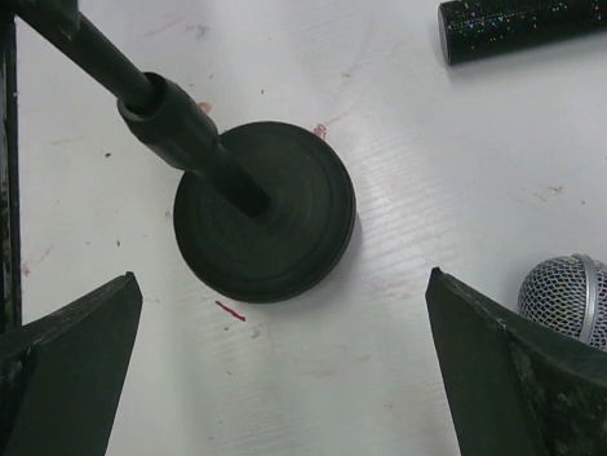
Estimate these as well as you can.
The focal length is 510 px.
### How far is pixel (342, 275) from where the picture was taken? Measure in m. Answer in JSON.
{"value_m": 0.310}

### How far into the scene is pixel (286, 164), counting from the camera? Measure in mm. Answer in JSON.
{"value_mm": 305}

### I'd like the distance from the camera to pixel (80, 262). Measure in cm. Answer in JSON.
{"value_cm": 35.4}

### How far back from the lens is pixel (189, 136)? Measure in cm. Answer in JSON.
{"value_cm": 18.8}

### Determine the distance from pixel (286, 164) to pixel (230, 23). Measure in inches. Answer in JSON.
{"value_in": 6.5}

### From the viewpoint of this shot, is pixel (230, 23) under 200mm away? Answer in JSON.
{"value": false}

